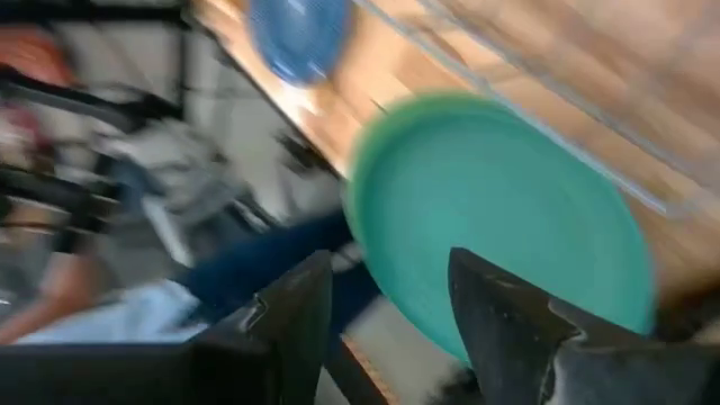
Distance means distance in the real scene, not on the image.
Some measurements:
The distance separating the spot at x=295, y=327 and the spot at x=201, y=199 is roughly 1359 millimetres.
The photo places the spot at x=632, y=106 at a depth of 291 millimetres.
In the real scene, the spot at x=395, y=189 and the spot at x=620, y=273 are separated by 207 millimetres, point to point.
As far as I can tell, the spot at x=295, y=327 is 65 millimetres from the camera.
Straight-line distance, the spot at x=632, y=106 to the spot at x=252, y=199: 1362 millimetres.
From the viewpoint of this photo, the spot at x=201, y=199 is 1308 millimetres away.
Looking at the spot at x=252, y=199 and the spot at x=620, y=273, the camera sits closer to the spot at x=620, y=273.
